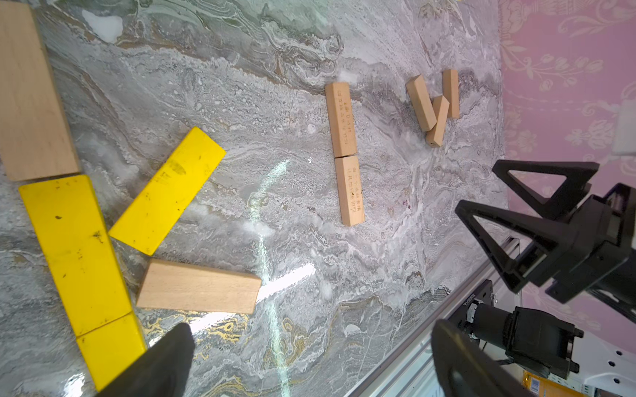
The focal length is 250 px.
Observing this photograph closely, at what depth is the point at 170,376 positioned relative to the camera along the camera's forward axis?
0.267ft

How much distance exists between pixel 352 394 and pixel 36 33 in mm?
424

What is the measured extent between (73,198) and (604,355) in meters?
0.62

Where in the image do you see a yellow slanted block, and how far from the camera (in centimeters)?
[167, 192], 17.5 centimeters

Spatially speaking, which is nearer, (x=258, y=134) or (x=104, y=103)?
(x=104, y=103)

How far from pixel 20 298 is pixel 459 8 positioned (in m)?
0.66

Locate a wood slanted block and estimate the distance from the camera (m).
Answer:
(200,287), 0.192 m

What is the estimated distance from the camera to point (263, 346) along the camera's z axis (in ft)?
0.80

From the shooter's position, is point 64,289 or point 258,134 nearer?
point 64,289

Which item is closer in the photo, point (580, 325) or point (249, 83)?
point (249, 83)

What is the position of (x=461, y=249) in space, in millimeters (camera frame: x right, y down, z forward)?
(277, 93, 487)

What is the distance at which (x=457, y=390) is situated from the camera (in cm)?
8.4

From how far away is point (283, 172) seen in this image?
9.76 inches

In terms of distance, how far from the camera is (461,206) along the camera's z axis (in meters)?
0.23

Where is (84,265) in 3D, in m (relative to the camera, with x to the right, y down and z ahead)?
(-0.144, 0.039, 0.149)

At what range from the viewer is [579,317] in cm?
63.3

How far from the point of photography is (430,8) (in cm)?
39.4

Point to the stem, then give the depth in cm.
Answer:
(74, 251), 14.7 cm

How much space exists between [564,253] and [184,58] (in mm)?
311

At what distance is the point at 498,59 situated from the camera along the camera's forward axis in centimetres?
56.4
